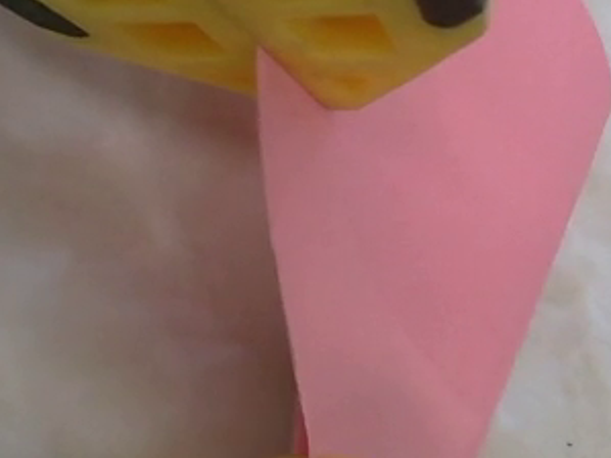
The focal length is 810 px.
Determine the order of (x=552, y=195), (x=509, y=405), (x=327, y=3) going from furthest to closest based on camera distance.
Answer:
(x=552, y=195)
(x=509, y=405)
(x=327, y=3)

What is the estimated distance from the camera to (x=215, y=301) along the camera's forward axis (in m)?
0.132

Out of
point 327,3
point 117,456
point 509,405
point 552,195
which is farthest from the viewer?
point 552,195

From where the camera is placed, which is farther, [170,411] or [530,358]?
[530,358]

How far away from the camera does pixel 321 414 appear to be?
0.116 metres

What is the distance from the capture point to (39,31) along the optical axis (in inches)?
5.32

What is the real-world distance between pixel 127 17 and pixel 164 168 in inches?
1.61

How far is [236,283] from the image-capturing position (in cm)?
13.5

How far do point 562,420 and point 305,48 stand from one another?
0.313 feet

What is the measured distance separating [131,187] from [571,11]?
0.418 feet

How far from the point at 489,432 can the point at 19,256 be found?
0.087 m

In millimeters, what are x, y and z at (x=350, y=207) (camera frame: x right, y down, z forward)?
(7, -4, 131)

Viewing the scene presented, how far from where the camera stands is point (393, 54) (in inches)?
3.80

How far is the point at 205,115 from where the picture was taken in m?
0.144

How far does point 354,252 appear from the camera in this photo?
12.8 cm

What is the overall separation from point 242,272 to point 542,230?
0.068 meters

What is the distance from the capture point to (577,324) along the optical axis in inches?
6.54

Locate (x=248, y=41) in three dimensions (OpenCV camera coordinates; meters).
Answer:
(-0.007, -0.024, 0.103)

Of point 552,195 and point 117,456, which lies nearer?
point 117,456

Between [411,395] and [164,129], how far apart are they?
0.061m

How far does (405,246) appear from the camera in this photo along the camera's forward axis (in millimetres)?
136

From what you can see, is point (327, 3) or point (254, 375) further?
point (254, 375)

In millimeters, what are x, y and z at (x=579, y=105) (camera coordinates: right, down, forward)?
(65, -30, 189)
